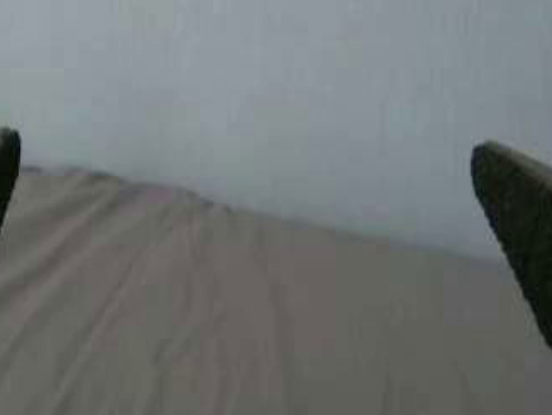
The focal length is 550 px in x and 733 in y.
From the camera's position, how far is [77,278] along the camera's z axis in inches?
22.69

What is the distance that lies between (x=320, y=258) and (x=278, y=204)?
0.12 metres

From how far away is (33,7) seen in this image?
27.85 inches

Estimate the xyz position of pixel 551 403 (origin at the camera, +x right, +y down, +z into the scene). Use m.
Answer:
(0.221, 0.119, 0.492)

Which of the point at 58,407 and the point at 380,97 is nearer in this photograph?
the point at 58,407

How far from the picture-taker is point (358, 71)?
25.55 inches

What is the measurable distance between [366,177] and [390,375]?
23.0 centimetres

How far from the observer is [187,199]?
0.71m

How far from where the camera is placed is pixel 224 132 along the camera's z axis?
711 millimetres

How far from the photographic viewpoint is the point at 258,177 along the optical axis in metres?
0.72

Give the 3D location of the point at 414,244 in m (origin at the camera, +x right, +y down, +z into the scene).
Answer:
(0.163, 0.032, 0.699)

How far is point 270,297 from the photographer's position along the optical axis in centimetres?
57.0

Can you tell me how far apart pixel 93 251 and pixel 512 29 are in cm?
48.9

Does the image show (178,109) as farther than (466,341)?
Yes

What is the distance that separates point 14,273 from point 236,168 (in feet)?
0.96

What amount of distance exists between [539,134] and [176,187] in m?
0.44

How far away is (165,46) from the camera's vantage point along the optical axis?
2.253ft

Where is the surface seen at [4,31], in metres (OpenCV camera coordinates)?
(-0.393, -0.190, 0.730)

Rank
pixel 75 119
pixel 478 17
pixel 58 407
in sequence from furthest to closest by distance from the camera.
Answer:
pixel 75 119 → pixel 478 17 → pixel 58 407

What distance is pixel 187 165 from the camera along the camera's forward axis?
0.74 m

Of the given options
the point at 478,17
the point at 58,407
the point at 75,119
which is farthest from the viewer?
the point at 75,119

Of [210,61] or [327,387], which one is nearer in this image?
[327,387]

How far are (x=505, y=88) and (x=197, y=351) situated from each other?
0.39 m
